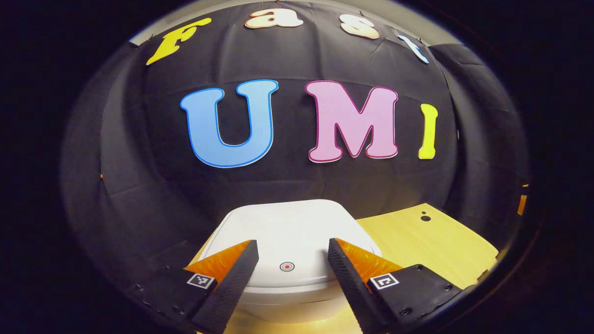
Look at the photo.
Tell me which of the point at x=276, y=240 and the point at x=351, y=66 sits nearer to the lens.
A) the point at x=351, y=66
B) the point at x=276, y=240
B) the point at x=276, y=240
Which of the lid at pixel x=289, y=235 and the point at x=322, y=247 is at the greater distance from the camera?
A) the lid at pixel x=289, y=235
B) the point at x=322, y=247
A) the lid at pixel x=289, y=235
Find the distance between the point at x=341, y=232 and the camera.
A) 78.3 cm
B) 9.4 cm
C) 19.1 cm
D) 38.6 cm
C) 19.1 cm
